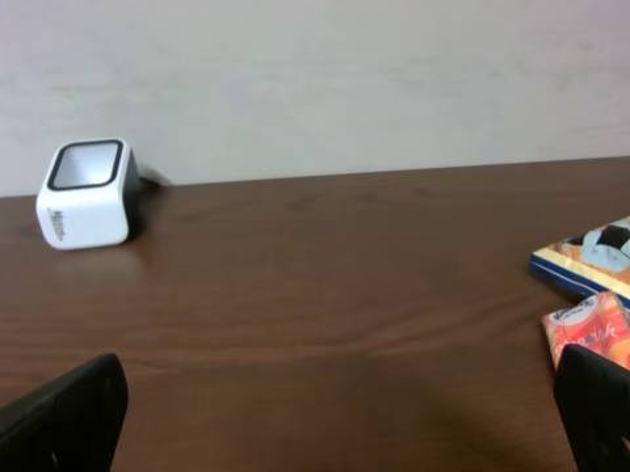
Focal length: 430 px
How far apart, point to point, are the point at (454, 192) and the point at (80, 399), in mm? 524 millimetres.
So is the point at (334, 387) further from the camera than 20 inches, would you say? No.
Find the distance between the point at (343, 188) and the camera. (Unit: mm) 569 millimetres.
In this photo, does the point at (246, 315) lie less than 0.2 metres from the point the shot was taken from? No.
